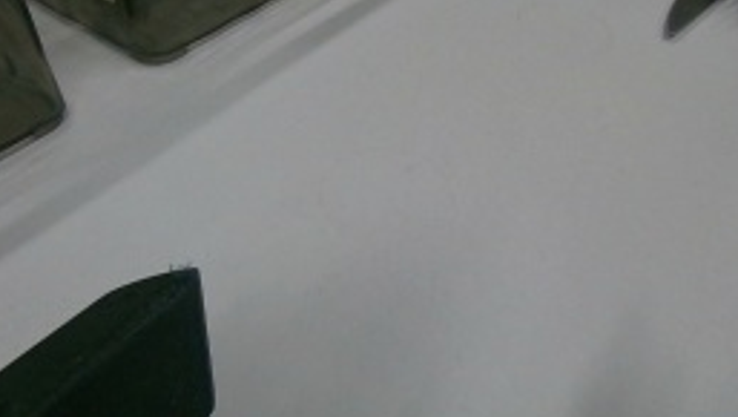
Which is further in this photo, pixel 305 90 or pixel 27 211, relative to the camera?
pixel 305 90

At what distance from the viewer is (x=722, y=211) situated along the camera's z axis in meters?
0.19

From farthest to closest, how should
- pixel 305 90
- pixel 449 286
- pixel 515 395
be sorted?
1. pixel 305 90
2. pixel 449 286
3. pixel 515 395

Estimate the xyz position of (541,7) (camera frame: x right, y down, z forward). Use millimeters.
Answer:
(74, -85, 263)

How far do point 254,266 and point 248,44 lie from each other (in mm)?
100

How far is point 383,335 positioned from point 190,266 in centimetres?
5.3

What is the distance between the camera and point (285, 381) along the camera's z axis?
146 millimetres

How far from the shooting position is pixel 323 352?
0.496 ft

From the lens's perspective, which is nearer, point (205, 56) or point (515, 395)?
point (515, 395)

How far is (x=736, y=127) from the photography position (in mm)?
214

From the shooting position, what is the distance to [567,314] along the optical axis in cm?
15.9

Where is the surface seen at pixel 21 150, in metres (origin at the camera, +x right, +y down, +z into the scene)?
(-0.098, -0.016, 0.195)

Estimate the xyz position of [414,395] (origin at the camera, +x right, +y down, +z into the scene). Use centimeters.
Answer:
(1.1, 4.4, 14.3)

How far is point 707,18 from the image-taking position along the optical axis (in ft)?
0.86

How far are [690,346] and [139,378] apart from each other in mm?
137

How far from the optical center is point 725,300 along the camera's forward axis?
16.2 centimetres

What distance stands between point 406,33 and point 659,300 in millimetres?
140

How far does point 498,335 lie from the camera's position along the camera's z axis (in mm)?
155

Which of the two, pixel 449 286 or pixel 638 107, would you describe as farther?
pixel 638 107

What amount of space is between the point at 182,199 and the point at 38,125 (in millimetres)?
52

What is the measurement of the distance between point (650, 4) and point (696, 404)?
0.20 m

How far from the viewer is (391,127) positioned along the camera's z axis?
0.682ft

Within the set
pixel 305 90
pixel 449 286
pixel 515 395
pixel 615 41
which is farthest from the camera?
pixel 615 41
